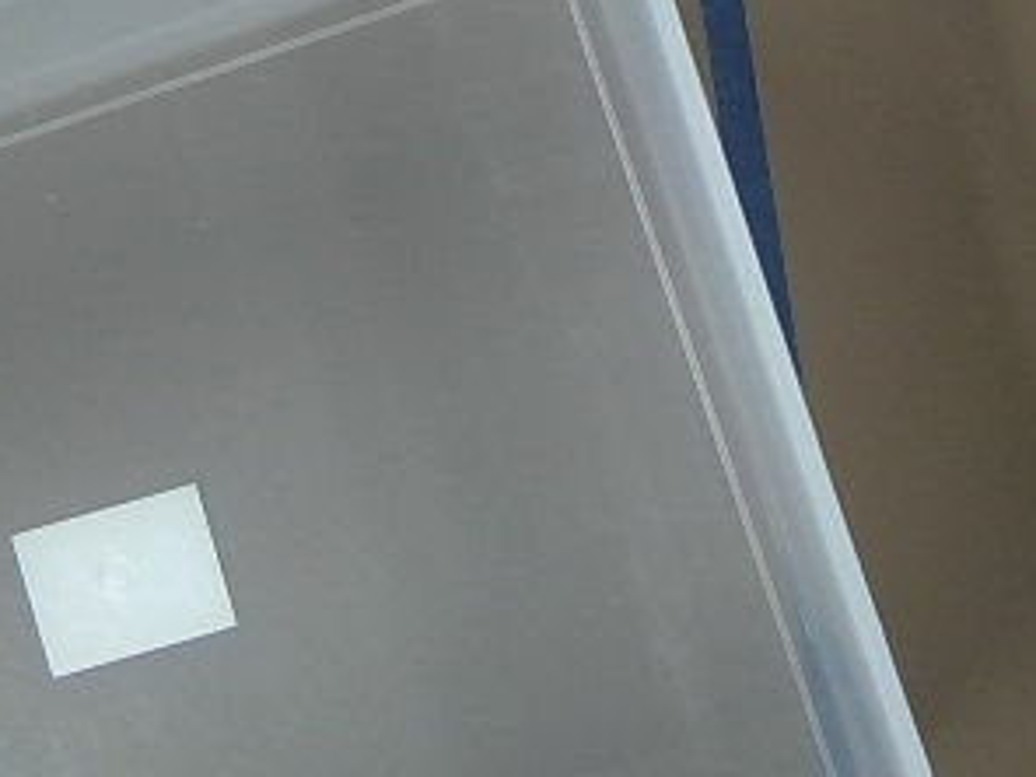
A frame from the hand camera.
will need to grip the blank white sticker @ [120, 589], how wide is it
4.5 cm
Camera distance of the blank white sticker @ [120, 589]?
37.9 cm
